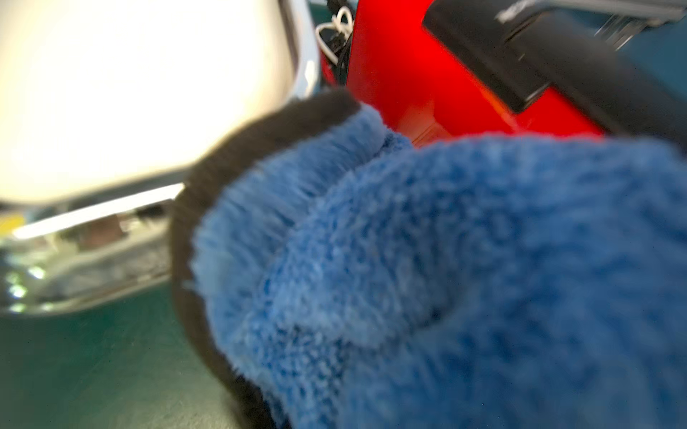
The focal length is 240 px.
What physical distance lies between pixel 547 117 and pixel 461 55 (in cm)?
5.3

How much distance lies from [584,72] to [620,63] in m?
0.017

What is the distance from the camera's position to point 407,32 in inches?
6.36

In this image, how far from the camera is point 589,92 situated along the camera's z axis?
0.109 m

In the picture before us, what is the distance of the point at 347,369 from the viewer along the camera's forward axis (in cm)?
5.7

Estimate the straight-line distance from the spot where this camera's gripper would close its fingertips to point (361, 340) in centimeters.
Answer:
4.5

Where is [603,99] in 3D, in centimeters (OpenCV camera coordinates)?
(11.7, -4.5, 10.7)

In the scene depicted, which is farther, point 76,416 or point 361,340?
point 76,416

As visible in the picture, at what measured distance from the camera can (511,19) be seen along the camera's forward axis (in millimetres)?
126

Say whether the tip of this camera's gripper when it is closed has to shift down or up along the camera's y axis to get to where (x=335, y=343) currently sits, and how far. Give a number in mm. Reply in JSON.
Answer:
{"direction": "up", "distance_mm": 20}

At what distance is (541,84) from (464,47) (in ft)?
0.134

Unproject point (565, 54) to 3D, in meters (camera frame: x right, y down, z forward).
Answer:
(0.108, -0.069, 0.116)

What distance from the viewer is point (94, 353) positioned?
227mm

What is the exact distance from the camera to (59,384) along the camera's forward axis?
21.6cm

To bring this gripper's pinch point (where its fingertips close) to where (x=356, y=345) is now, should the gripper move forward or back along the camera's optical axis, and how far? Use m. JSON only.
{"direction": "back", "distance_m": 0.038}

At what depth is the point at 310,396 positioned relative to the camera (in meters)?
0.058

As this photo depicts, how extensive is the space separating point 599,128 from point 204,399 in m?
0.326

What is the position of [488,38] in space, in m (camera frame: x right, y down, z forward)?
(0.077, -0.082, 0.126)

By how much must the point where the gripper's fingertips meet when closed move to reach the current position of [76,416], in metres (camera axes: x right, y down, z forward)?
(-0.231, 0.118, 0.113)

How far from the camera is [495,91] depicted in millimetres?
123

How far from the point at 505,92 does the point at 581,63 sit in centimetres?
3.4

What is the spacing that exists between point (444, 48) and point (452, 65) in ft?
0.041

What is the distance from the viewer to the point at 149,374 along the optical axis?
0.222 metres
